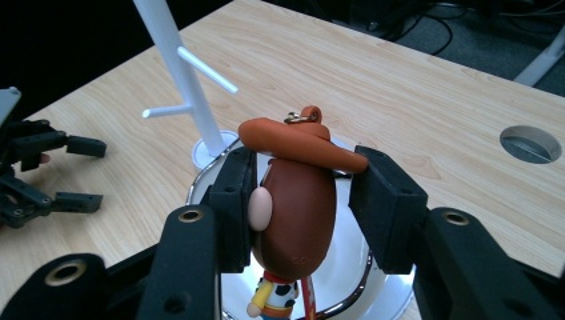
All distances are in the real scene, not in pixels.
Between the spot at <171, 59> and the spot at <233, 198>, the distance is 18.7 cm.
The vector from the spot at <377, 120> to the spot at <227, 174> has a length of 27.8 cm.
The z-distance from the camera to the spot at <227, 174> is 8.6 cm.
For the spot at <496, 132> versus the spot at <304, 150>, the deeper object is the spot at <496, 132>.
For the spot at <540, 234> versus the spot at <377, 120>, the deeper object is the spot at <377, 120>.
